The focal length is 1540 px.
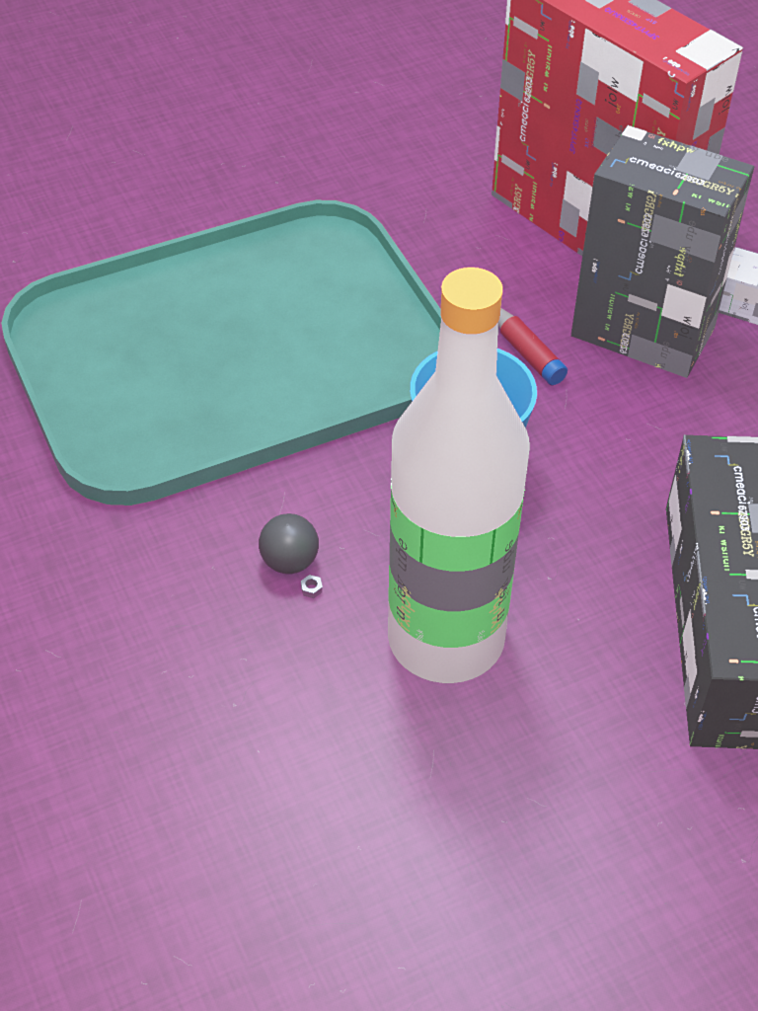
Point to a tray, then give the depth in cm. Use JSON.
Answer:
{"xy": [220, 349], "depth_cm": 114.9}

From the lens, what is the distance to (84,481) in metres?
1.051

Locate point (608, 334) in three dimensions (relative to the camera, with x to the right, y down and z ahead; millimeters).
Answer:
(171, -127, 1144)

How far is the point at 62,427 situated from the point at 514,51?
0.436m

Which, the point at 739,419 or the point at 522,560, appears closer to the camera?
the point at 522,560

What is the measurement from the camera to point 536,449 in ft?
3.588

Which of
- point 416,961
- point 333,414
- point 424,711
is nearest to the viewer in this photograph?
point 416,961

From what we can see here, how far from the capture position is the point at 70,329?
1.162 metres

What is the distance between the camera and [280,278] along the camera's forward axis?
3.932 ft

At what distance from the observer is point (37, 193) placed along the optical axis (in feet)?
4.152

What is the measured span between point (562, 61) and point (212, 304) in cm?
31.6

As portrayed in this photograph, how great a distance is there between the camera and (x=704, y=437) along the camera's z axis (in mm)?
998

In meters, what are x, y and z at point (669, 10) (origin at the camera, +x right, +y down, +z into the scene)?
(0.206, -0.350, 1.090)

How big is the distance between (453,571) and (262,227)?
0.460 meters

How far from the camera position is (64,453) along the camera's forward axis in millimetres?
1084

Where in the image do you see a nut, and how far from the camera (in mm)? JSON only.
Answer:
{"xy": [313, 582], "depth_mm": 1015}

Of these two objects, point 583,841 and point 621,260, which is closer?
point 583,841

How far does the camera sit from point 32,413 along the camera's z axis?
1.112m

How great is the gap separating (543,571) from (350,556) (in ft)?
0.423
